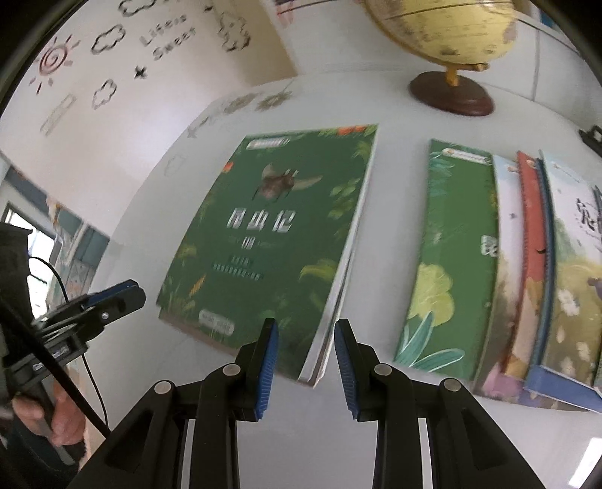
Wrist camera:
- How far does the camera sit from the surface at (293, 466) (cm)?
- 12.5 cm
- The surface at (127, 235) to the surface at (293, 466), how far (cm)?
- 44.8 cm
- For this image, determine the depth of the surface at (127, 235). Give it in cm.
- 34.6 cm
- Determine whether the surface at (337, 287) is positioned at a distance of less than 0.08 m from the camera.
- No
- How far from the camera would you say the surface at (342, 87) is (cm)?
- 30.7 cm
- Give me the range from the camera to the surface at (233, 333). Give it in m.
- 0.149 m
